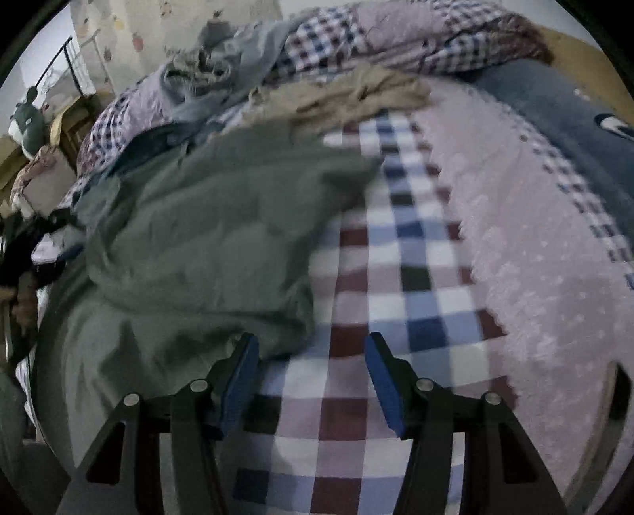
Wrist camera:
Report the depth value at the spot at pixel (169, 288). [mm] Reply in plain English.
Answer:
The range from the camera to the spot at pixel (169, 288) is 175 mm.
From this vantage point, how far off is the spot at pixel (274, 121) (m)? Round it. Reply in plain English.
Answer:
Seen from the camera, the spot at pixel (274, 121) lies at a depth of 0.29 m.
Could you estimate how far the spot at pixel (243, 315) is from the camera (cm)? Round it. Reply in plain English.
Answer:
The z-distance from the camera to the spot at pixel (243, 315) is 16 cm.
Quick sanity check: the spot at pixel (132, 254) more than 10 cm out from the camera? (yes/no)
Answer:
yes
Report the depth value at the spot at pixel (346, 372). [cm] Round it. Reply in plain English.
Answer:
In camera coordinates, the spot at pixel (346, 372) has a depth of 13 cm.
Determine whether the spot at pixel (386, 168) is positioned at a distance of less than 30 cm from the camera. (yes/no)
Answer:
yes
